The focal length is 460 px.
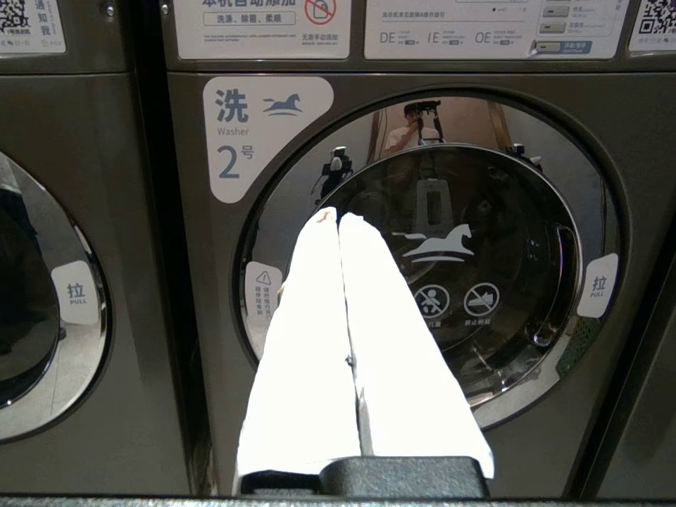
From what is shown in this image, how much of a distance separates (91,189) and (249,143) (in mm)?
216

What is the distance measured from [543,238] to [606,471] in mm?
513

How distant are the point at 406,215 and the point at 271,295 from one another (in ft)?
0.689

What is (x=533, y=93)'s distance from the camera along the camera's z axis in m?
0.551

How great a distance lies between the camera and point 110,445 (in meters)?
0.749

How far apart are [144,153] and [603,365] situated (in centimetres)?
75.7

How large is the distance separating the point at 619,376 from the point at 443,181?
0.503m

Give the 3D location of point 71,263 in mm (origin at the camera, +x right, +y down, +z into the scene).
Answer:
(-365, 14, 599)

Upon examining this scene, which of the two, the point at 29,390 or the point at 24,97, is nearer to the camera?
the point at 24,97

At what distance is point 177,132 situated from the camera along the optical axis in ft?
1.805

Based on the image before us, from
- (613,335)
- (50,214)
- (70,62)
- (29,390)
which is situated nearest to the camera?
(70,62)

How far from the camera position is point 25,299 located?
0.619 meters

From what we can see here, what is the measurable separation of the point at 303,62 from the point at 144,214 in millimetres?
292

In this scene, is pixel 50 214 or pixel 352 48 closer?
pixel 352 48

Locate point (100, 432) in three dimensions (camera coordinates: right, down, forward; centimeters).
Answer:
(-39.8, 29.9, 73.4)

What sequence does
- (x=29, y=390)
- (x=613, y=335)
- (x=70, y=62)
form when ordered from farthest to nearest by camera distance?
1. (x=613, y=335)
2. (x=29, y=390)
3. (x=70, y=62)

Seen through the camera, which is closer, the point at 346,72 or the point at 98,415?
the point at 346,72

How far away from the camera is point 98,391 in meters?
0.698

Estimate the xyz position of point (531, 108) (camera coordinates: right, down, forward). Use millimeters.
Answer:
(226, -171, 566)

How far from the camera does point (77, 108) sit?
0.518 m

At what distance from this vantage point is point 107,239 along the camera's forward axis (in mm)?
597

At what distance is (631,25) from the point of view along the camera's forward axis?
1.750 ft

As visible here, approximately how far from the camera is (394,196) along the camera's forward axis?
0.602 metres
